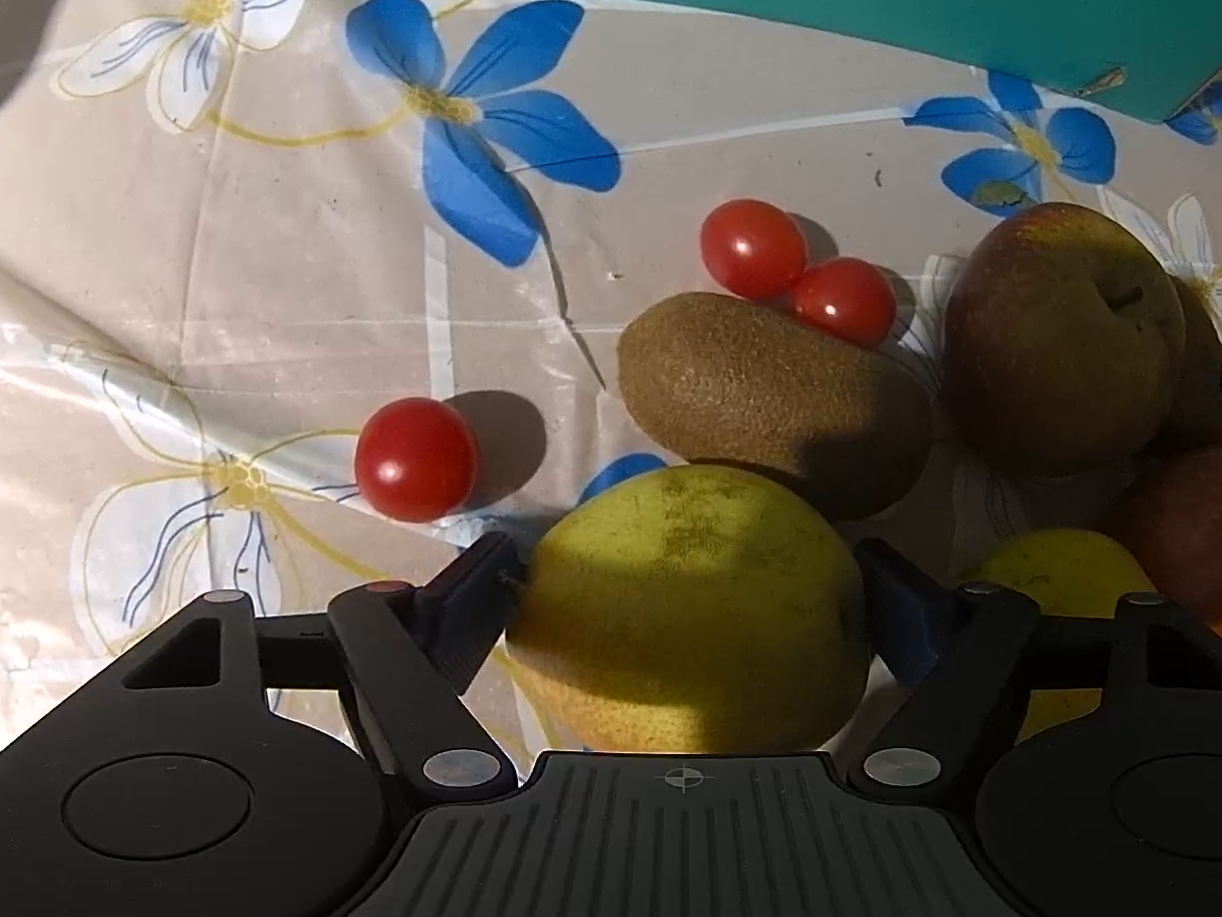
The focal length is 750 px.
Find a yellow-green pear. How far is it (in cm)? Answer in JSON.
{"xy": [690, 611], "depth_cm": 11.0}
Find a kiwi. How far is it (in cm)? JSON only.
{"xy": [770, 402], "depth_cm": 14.8}
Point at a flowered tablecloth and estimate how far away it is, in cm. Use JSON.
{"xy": [181, 232], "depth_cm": 17.1}
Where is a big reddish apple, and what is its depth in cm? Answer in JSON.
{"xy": [1064, 337], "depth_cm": 15.2}
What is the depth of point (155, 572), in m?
0.142
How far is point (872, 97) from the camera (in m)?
0.237
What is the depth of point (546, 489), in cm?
17.1
